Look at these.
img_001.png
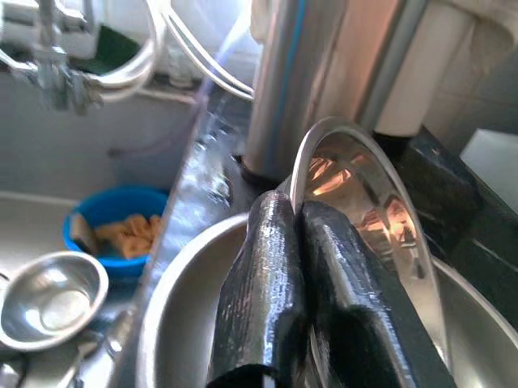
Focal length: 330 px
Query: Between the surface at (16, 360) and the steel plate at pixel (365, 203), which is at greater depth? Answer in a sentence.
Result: The more distant is the surface at (16, 360).
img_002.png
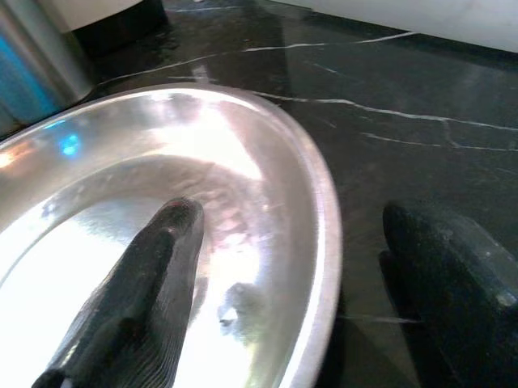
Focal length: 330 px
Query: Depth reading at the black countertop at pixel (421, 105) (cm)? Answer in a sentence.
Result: The depth is 16.5 cm.
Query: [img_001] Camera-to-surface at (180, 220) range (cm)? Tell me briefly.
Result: Close to 24.8 cm.
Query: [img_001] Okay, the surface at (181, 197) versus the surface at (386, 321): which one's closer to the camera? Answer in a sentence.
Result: The surface at (386, 321) is nearer the lens.
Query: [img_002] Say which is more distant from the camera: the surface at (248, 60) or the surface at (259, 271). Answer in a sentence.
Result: The surface at (248, 60) is farther.
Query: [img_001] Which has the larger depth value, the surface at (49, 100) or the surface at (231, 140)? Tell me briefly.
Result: Probably the surface at (231, 140).
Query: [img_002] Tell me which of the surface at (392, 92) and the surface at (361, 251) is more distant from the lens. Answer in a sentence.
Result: I'd go with the surface at (392, 92).
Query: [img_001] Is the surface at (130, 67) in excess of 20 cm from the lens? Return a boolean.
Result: true
